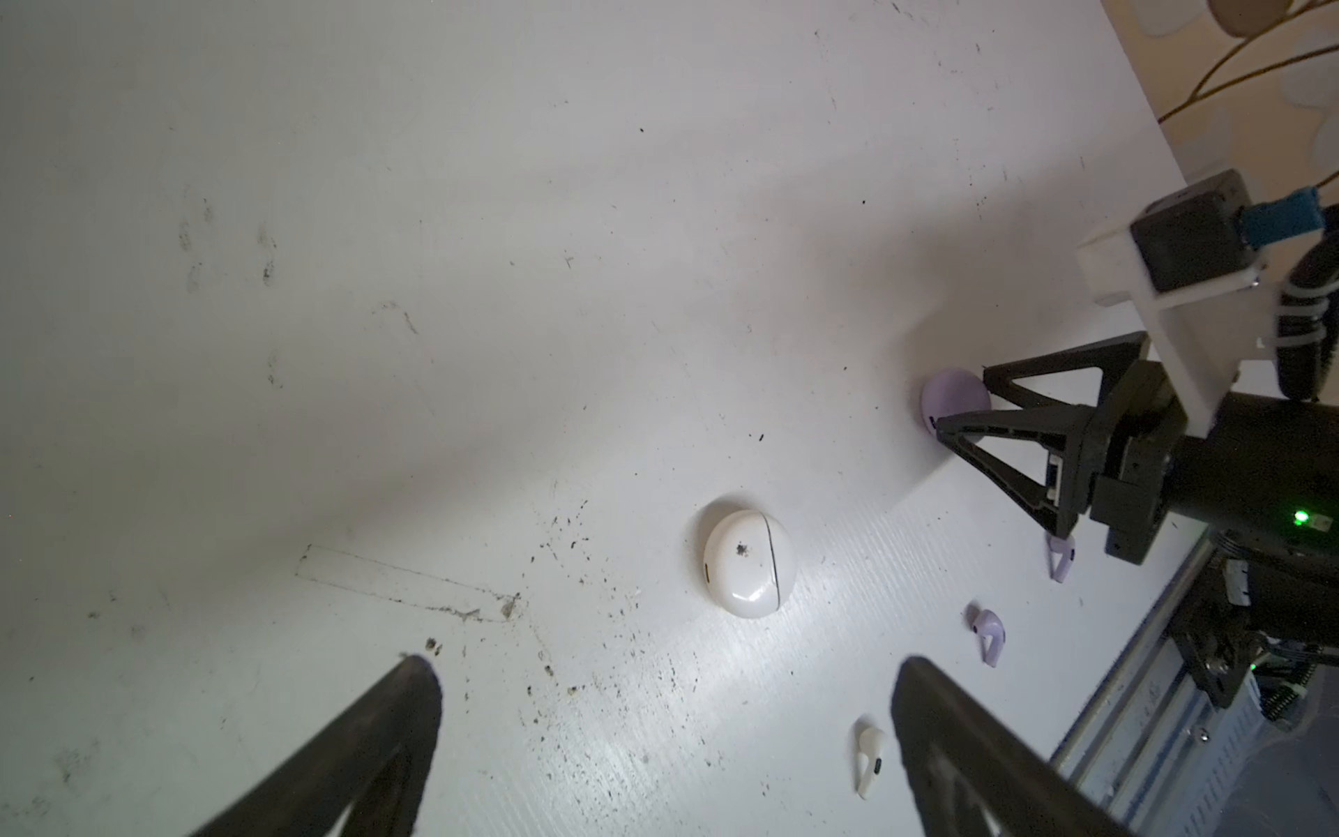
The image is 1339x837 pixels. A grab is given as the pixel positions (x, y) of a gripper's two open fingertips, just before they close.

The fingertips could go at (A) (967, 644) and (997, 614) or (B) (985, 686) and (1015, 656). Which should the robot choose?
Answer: A

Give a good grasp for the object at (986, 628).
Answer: [[955, 654], [1006, 604]]

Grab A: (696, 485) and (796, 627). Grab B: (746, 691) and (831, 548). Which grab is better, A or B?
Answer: A

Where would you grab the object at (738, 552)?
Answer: [[732, 636], [752, 491]]

